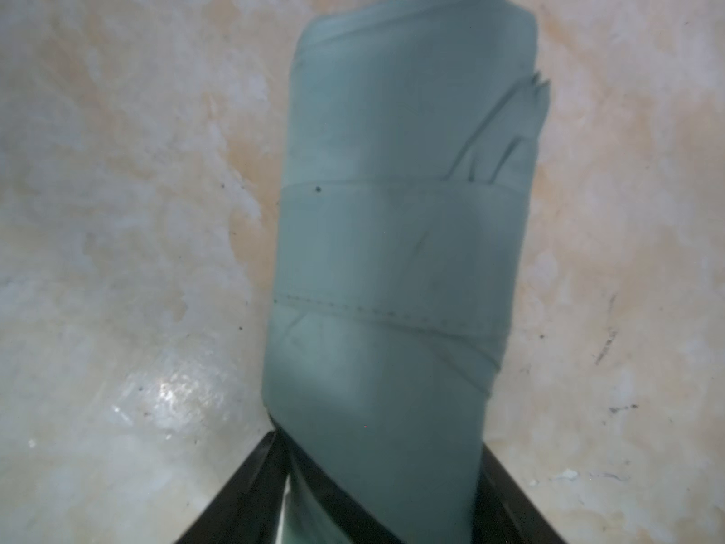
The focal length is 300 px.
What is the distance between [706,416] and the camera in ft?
0.452

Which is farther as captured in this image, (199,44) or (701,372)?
(701,372)

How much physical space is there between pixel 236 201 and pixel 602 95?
0.156 metres

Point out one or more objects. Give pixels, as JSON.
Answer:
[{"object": "loose umbrella", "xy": [400, 258]}]

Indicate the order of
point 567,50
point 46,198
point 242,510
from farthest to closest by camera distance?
1. point 567,50
2. point 46,198
3. point 242,510

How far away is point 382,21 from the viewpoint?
102 mm

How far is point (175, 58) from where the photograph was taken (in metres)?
0.103

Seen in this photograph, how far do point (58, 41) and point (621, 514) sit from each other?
273mm

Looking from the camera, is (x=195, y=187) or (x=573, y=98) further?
(x=573, y=98)

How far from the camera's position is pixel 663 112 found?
13.2cm

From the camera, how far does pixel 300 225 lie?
10.4cm

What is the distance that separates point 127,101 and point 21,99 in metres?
0.029

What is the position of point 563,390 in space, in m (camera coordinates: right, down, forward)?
(0.087, 0.048, 0.126)

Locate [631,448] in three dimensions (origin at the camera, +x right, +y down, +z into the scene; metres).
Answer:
(0.122, 0.075, 0.132)

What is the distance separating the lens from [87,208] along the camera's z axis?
10.0cm

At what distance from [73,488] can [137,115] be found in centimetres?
11.4

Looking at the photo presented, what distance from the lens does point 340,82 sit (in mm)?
102

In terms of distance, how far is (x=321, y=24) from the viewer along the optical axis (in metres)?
0.106
